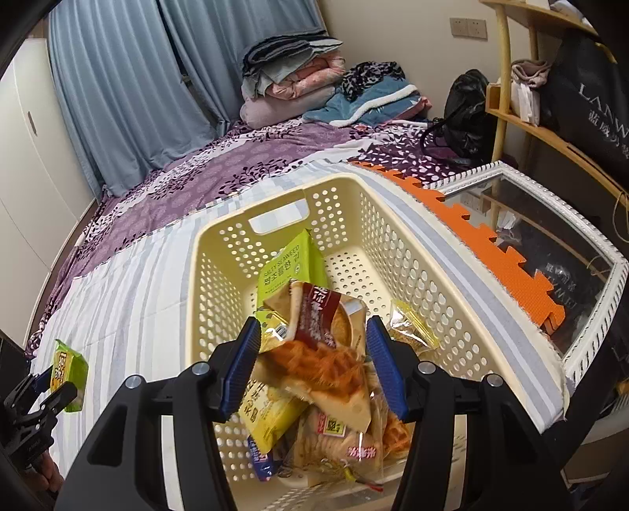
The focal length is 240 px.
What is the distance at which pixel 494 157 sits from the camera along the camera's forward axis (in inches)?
18.45

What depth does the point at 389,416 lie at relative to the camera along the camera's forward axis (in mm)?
150

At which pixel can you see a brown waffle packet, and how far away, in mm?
(326, 342), 140 mm

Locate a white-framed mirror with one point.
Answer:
(550, 236)

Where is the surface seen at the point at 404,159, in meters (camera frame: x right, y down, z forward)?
(0.280, -0.308, 0.669)

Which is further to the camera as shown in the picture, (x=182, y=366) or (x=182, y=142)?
(x=182, y=142)

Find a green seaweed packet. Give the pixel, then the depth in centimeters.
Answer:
(287, 271), 24.9 centimeters

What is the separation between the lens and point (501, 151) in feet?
1.459

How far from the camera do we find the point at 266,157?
899 millimetres

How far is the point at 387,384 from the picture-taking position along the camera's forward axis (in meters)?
0.079

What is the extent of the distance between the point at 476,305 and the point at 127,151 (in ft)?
5.771

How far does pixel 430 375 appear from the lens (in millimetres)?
68

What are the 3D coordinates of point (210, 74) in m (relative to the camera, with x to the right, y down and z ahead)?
(-0.638, -1.138, 1.065)

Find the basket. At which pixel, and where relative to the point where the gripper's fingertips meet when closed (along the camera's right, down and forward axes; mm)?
[393, 243], offset (70, -51, 80)

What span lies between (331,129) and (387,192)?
2.387 ft

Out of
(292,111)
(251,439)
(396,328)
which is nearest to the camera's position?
(251,439)

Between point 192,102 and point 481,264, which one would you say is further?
point 192,102

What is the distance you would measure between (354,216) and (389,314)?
12.2 cm

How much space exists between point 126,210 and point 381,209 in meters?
1.300

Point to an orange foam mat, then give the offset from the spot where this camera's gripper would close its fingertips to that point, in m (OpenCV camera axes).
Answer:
[484, 239], offset (0.237, -0.063, 0.148)

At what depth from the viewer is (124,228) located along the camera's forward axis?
2.723 ft

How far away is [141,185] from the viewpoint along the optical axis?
117.6cm
